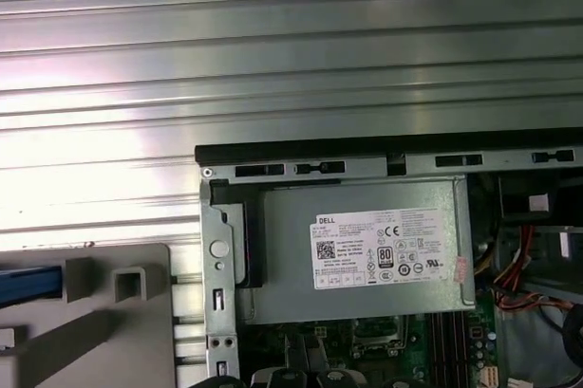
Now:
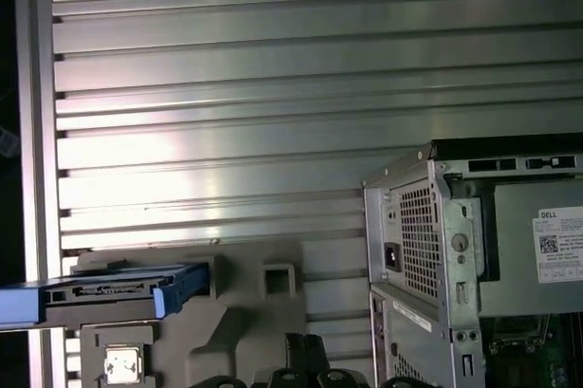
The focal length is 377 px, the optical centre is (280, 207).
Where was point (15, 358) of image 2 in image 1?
out of view
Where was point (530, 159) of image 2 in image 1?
[298, 165]
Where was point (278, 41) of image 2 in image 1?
[151, 44]
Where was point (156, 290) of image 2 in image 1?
out of view
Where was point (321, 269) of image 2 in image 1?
[188, 272]
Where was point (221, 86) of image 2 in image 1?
[93, 90]
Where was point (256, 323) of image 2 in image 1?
[122, 326]
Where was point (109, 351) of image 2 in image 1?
out of view
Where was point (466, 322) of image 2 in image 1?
[222, 328]
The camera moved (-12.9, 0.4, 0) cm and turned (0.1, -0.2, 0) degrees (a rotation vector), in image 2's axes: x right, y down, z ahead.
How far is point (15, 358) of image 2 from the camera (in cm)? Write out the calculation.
Match in image 1: out of view, so can't triangulate
Estimated depth ≈ 116.7 cm
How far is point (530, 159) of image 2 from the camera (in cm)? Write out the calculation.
Match in image 1: (298, 165)
Lens distortion: small
Corrected for the turn = (298, 165) rotated by (-0.1, 0.2, 0) degrees = (299, 166)
Disparity in x = 299 − 530 = -231 px
Pixels from centre = 299 − 280 = 19 px
Depth = (focal length × move right − pixels from centre × move ahead) ÷ disparity = (377 × (-12.9) − 19 × 0) ÷ (-231) = (-4863.3 − 0) ÷ (-231) = -4863.3 ÷ (-231) = 21.1 cm
